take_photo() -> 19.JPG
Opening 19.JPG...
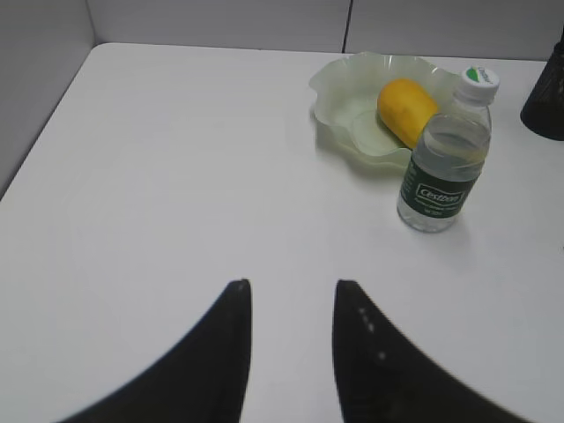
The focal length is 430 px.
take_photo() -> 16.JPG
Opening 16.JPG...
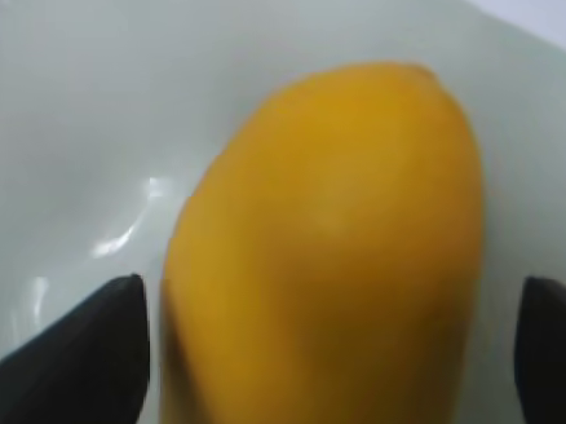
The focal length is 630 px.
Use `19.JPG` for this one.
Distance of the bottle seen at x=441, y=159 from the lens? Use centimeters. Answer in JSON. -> {"result_cm": 38.8}
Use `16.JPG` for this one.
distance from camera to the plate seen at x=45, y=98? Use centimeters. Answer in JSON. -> {"result_cm": 15.4}
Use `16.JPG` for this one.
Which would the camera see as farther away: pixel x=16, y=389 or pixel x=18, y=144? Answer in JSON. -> {"result": "pixel x=18, y=144"}
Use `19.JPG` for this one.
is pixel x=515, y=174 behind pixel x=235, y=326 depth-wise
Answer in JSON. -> {"result": true}
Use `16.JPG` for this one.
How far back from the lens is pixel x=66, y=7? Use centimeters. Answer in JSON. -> {"result_cm": 14.4}
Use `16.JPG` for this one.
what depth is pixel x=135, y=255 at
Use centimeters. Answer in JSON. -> {"result_cm": 17.9}
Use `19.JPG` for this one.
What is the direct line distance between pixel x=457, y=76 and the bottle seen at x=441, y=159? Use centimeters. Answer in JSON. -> {"result_cm": 22.1}
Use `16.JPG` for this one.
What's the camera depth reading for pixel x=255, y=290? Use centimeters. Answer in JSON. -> {"result_cm": 10.1}
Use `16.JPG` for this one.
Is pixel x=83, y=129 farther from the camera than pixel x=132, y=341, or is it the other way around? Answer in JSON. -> {"result": "pixel x=83, y=129"}
